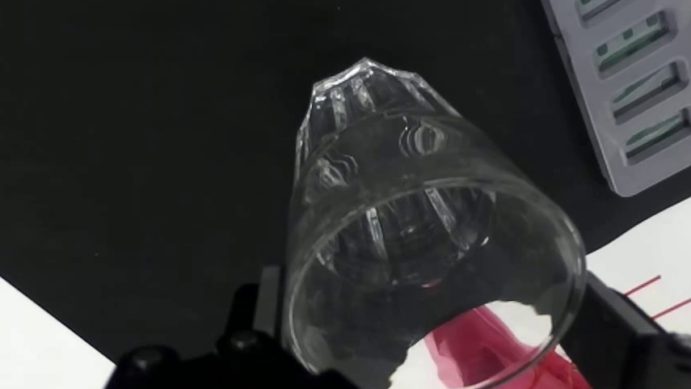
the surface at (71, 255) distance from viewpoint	10 inches
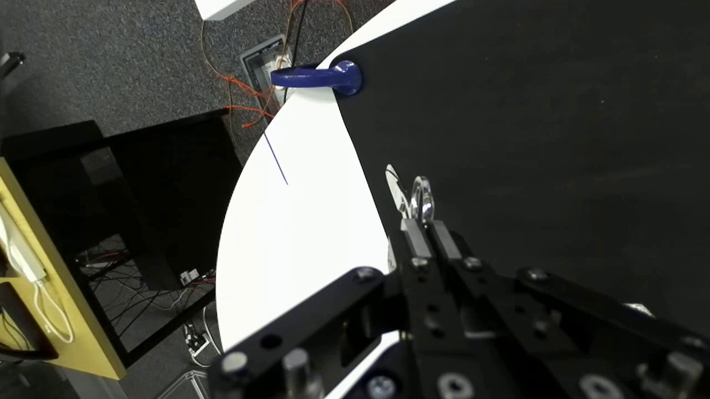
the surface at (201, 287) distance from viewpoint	76 inches
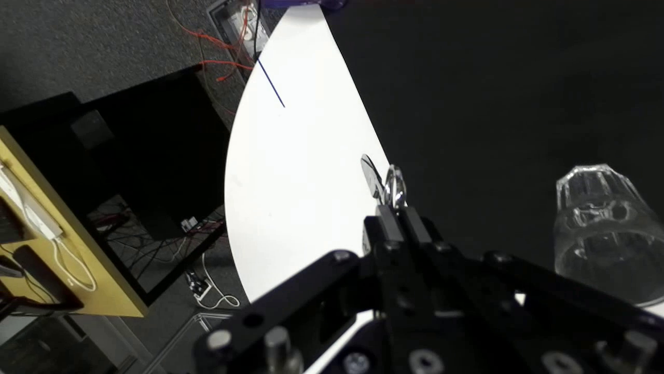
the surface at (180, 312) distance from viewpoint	100 inches
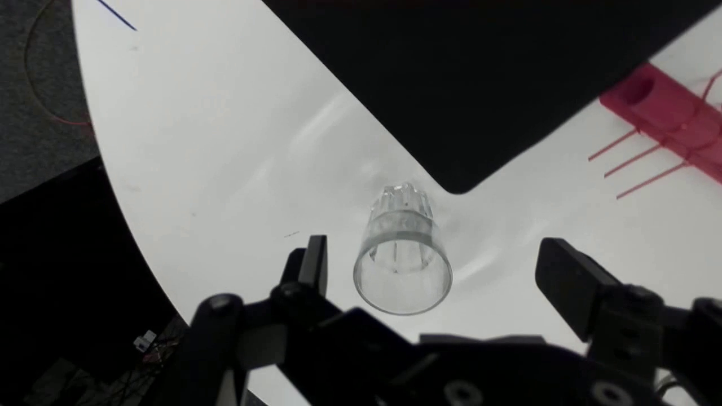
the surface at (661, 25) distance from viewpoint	12 inches
